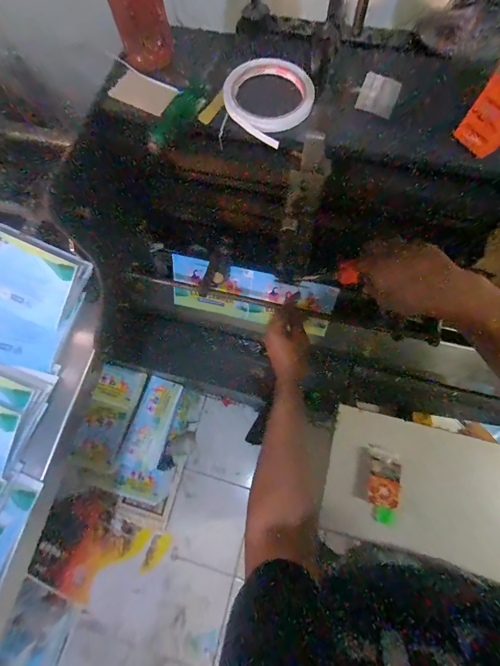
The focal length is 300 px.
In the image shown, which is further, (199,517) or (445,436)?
(199,517)

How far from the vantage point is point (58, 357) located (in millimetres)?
457

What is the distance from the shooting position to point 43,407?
1.398ft

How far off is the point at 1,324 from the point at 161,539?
1.105m

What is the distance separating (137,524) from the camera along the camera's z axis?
3.959 feet

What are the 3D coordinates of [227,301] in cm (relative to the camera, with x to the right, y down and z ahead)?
(-4.5, -6.2, 59.5)

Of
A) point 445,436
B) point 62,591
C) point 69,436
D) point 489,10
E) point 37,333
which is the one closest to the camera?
point 489,10

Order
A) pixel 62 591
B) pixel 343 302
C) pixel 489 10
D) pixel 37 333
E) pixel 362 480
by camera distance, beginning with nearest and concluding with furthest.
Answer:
pixel 489 10
pixel 37 333
pixel 343 302
pixel 362 480
pixel 62 591

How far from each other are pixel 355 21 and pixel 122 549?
5.375 feet

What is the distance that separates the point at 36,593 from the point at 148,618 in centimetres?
42.5

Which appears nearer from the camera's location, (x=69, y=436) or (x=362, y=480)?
(x=362, y=480)

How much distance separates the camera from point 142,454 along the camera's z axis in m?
1.074

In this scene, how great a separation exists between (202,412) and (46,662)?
99.8cm

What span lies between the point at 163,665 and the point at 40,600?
0.514 meters

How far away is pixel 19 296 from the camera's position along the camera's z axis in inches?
18.24

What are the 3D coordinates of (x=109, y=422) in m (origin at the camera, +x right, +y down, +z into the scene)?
(-0.491, 0.312, 1.043)

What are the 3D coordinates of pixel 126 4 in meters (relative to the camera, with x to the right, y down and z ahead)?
(-0.130, -0.346, 0.315)

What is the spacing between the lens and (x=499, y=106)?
0.262 metres

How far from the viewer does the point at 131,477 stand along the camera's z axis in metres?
1.092

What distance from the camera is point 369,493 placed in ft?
1.927

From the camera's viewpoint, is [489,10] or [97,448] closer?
[489,10]

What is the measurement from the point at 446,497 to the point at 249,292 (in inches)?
24.03

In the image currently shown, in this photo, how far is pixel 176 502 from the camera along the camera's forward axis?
4.044ft
